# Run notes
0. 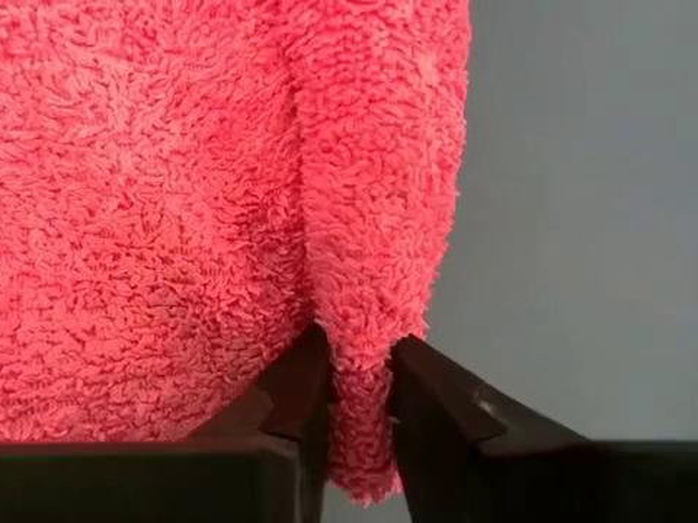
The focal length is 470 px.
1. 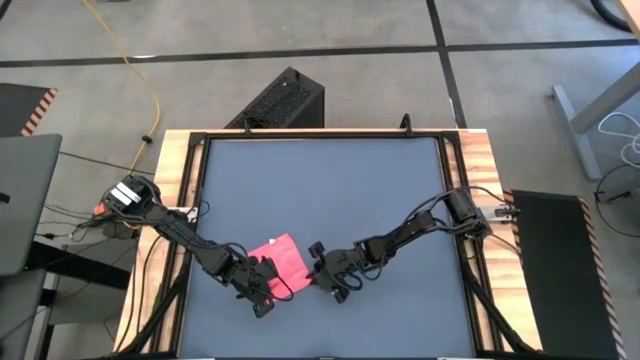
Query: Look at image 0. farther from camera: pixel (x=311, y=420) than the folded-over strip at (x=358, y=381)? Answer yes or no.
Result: No
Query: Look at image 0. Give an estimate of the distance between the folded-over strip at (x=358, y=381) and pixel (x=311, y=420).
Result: 1.2 inches
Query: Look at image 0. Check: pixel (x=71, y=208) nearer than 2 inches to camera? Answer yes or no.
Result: No
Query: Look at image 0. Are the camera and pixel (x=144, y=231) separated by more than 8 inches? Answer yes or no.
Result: No
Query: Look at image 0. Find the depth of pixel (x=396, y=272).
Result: 3.9 inches
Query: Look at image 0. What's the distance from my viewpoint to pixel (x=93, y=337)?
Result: 3.7 inches
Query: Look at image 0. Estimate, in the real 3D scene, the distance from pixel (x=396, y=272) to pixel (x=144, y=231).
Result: 2.1 inches
